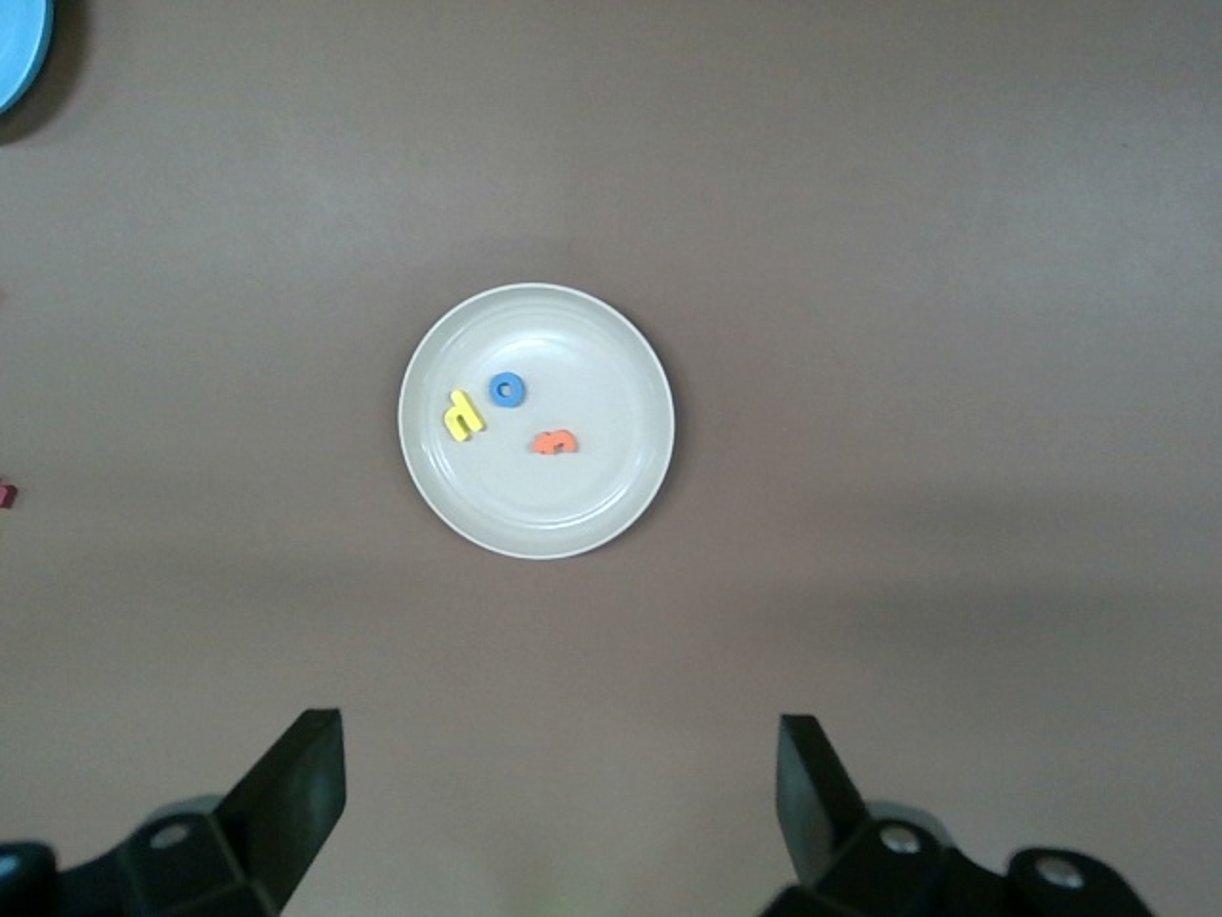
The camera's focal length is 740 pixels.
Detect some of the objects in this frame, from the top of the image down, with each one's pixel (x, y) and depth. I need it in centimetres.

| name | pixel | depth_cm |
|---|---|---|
| white plate | [575, 404] | 54.4 |
| yellow letter | [463, 419] | 55.0 |
| red plastic piece | [554, 442] | 54.7 |

